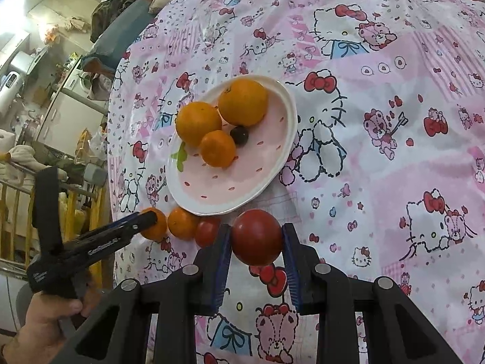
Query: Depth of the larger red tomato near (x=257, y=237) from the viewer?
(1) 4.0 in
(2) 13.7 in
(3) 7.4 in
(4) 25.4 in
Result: 1
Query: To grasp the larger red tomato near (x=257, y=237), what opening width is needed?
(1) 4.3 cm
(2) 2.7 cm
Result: 2
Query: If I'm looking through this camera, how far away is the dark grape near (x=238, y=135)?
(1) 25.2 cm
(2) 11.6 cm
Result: 1
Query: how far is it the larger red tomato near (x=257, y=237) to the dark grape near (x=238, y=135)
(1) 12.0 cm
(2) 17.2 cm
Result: 2
